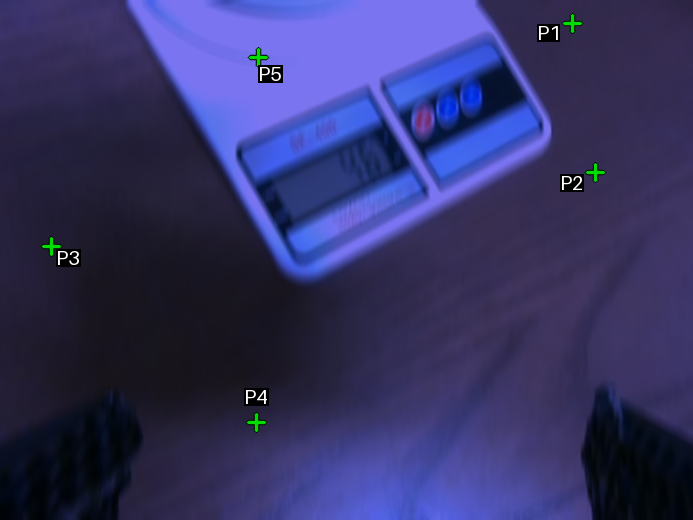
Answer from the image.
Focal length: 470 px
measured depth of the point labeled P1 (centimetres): 26.7
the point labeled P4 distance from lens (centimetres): 18.6
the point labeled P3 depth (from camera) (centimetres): 19.5
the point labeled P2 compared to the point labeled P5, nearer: point labeled P5
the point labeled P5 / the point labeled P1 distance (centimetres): 18.8
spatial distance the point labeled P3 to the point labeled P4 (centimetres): 11.0
